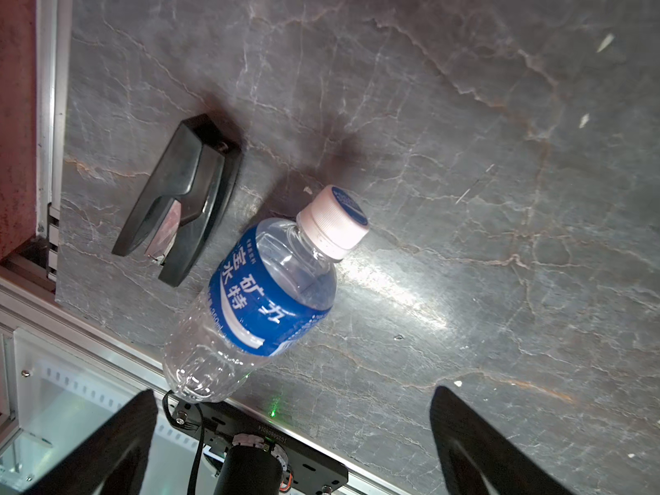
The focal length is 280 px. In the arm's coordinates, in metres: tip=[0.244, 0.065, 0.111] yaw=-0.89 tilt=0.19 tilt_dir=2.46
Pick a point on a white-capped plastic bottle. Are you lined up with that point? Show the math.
White-capped plastic bottle: at (267, 296)
Going straight down, the gripper lands at: (310, 307)
Offset right in the picture ≈ -0.020 m
Offset up in the picture ≈ 0.007 m
Picture right, in the arm's axes = (cos(yaw), sin(yaw)) = (cos(-0.89), sin(-0.89)) = (0.629, -0.777)
Picture up, in the arm's axes = (-sin(yaw), cos(yaw)) = (0.777, 0.629)
Move = offset right × picture right + offset up × picture up = -0.020 × (0.629, -0.777) + 0.007 × (0.777, 0.629) = (-0.007, 0.020) m
Goal = tip + move = (0.244, 0.065) + (-0.007, 0.020) = (0.237, 0.085) m
Distance to move = √((-0.007)² + 0.020²) = 0.021 m
Lined up (within 0.02 m)? 0.021 ≥ 0.02, so no
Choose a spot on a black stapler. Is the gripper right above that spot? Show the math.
Black stapler: at (185, 196)
Going straight down, the gripper lands at: (310, 307)
Offset right in the picture ≈ -0.075 m
Offset up in the picture ≈ 0.038 m
Picture right, in the arm's axes = (cos(yaw), sin(yaw)) = (cos(-0.89), sin(-0.89)) = (0.629, -0.777)
Picture up, in the arm's axes = (-sin(yaw), cos(yaw)) = (0.777, 0.629)
Move = offset right × picture right + offset up × picture up = -0.075 × (0.629, -0.777) + 0.038 × (0.777, 0.629) = (-0.018, 0.082) m
Goal = tip + move = (0.244, 0.065) + (-0.018, 0.082) = (0.226, 0.147) m
Distance to move = √((-0.018)² + 0.082²) = 0.084 m
Lined up (within 0.02 m)? 0.084 ≥ 0.02, so no
